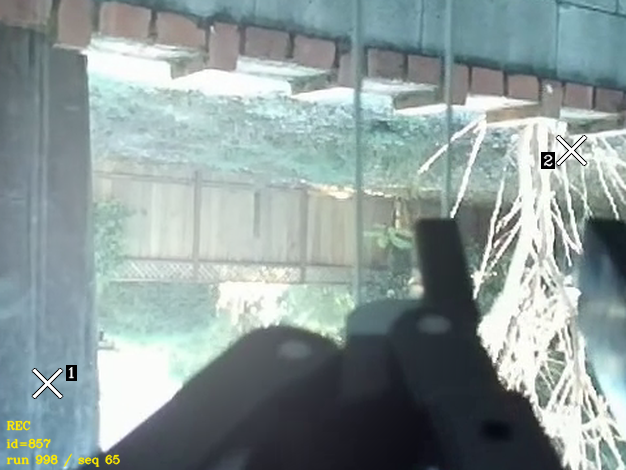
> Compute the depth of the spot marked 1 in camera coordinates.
1.62 m.
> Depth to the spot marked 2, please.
2.34 m.
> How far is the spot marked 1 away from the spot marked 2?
1.37 m.
